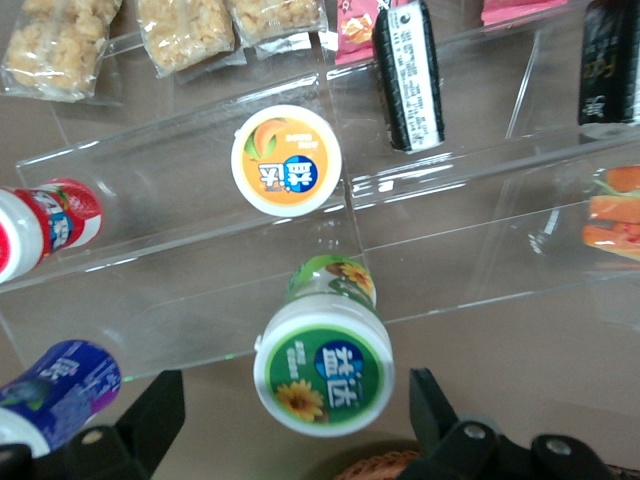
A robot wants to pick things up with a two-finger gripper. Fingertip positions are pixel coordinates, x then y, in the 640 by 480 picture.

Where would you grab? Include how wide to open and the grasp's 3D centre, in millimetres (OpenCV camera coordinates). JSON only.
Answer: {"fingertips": [[240, 330], [410, 346]], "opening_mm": 77, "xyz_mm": [0, 44, 174]}

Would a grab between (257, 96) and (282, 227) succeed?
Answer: No

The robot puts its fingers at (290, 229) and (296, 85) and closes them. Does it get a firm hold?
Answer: No

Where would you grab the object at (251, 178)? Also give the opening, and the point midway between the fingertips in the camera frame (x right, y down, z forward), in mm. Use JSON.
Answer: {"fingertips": [[225, 171], [363, 149]], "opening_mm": 80, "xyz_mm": [-17, -45, 217]}

